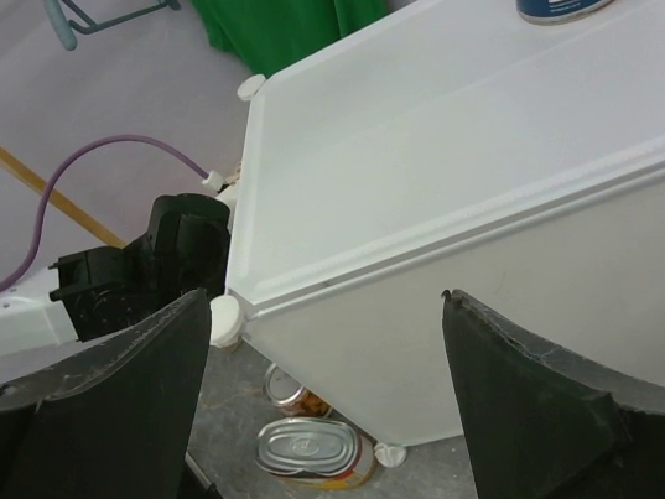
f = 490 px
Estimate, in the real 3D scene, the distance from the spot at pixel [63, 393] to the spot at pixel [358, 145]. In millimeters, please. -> 327 mm
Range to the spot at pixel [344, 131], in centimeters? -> 39.6 cm
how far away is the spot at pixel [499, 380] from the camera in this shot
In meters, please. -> 0.100 m
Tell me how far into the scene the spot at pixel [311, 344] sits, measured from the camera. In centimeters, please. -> 35.2 cm
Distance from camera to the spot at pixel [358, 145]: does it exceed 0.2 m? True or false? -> true
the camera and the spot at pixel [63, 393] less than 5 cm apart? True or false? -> false
